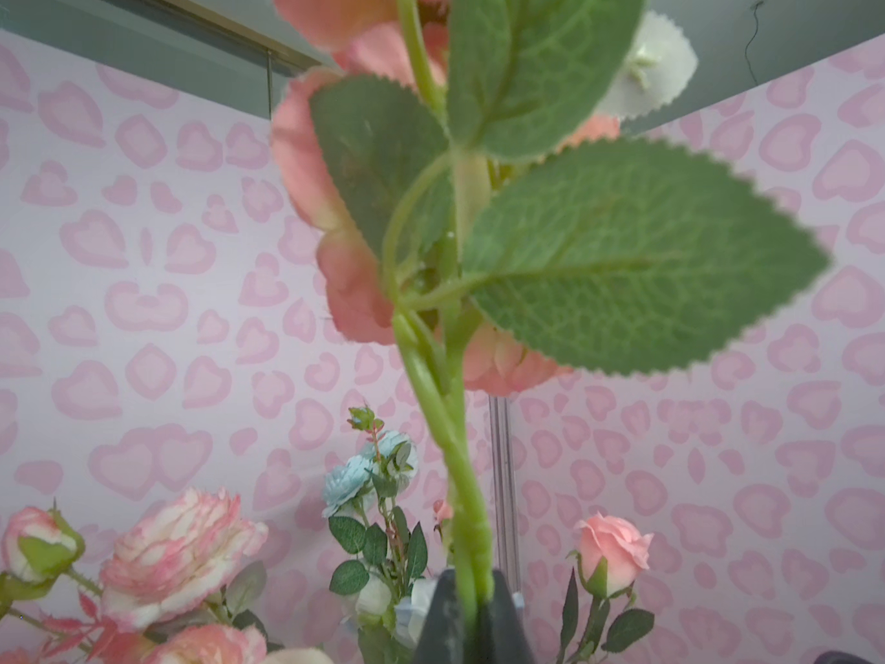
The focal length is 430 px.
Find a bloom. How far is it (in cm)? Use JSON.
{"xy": [177, 557], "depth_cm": 20.4}
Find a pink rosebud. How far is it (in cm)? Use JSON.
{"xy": [612, 541], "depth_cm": 34.4}
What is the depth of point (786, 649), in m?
0.607
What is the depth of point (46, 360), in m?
0.456
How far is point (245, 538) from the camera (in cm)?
23.7
